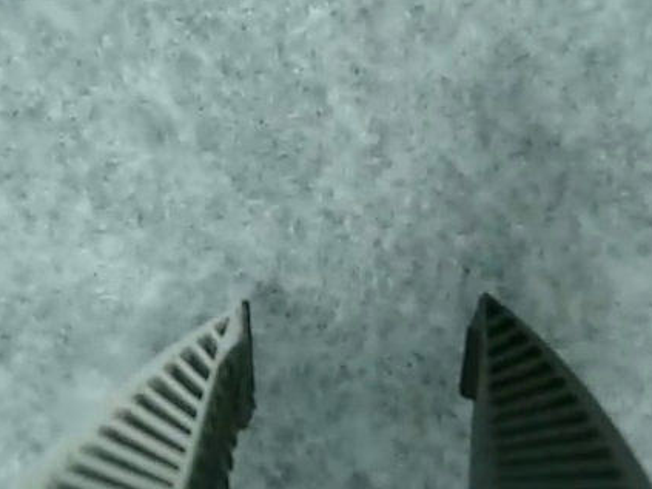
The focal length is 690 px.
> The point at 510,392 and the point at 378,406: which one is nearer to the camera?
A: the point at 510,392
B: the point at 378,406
A
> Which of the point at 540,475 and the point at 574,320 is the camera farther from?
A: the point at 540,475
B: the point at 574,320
B
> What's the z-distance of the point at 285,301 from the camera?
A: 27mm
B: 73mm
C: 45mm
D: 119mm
D
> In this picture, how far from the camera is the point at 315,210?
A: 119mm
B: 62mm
A
